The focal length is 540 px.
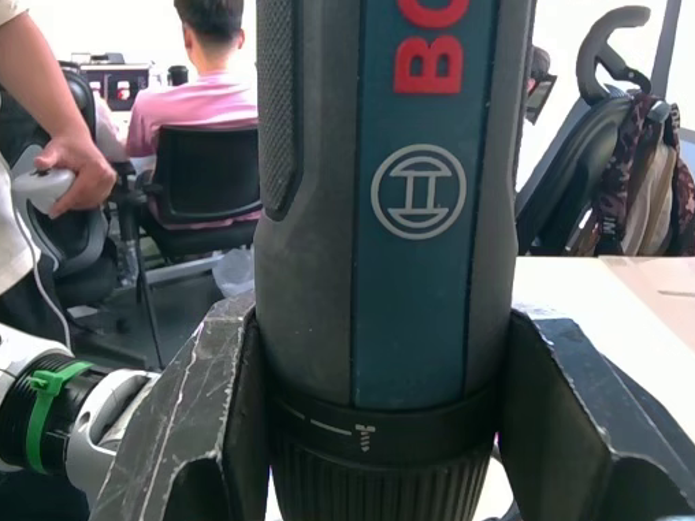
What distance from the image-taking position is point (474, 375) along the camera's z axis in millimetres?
76

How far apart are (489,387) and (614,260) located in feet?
2.11

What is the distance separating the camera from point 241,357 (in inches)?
2.80

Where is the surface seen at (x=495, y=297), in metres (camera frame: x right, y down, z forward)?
(0.020, 0.005, 0.072)

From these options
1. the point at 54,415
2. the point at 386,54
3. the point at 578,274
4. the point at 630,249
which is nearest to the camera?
the point at 386,54

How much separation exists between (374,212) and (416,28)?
0.070 ft

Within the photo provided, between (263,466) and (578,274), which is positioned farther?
(578,274)

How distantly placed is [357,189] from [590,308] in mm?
534

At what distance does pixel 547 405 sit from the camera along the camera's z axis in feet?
0.23

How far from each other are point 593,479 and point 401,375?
2.5cm

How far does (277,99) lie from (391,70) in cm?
1.5

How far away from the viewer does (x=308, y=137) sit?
64mm

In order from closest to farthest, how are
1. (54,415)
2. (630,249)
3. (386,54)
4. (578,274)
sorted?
(386,54) < (54,415) < (578,274) < (630,249)

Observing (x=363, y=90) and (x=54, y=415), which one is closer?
(x=363, y=90)

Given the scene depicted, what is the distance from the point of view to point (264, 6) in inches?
2.52

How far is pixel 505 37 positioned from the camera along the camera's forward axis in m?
0.06

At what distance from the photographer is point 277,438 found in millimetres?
81

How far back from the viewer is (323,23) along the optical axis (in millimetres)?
60

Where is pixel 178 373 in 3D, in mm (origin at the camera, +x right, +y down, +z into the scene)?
(-22, 15, 69)

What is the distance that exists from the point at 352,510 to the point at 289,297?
0.115 ft

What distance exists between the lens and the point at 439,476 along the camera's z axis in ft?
0.25

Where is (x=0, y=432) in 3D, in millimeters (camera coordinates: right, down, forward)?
(-159, 79, 242)

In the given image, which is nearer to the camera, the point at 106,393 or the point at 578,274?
the point at 106,393
